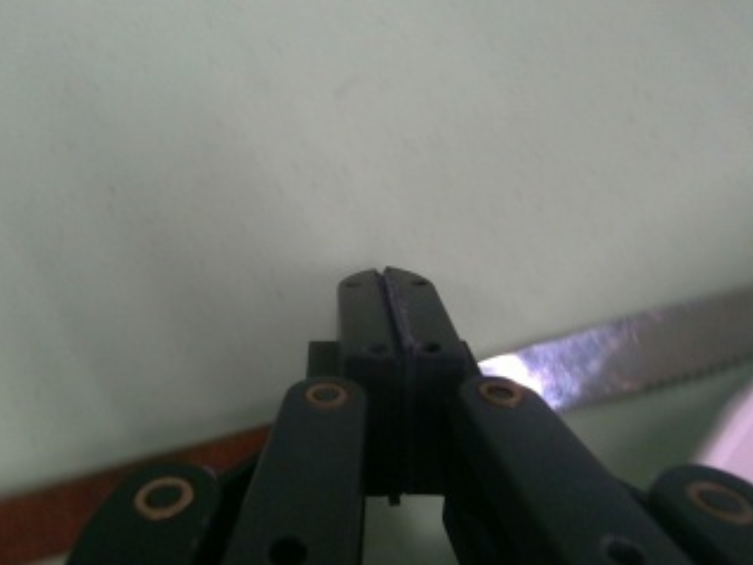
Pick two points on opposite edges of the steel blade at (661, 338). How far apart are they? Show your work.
Actual span ≈ 1.5 cm
Opposite edges: (654, 309), (673, 379)
Span in pixels = √((673 - 654)² + (379 - 309)²) = 73 px
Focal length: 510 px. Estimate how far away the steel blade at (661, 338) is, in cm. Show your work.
Depth = focal length · actual span / span in pixels = 510 · 1.5 / 73 = 10.5 cm
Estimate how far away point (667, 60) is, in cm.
11.2
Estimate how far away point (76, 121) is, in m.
0.124
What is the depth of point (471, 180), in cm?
11.4
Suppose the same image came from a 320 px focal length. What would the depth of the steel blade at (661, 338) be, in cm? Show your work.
Depth = focal length · actual span / span in pixels = 320 · 1.5 / 73 = 6.6 cm
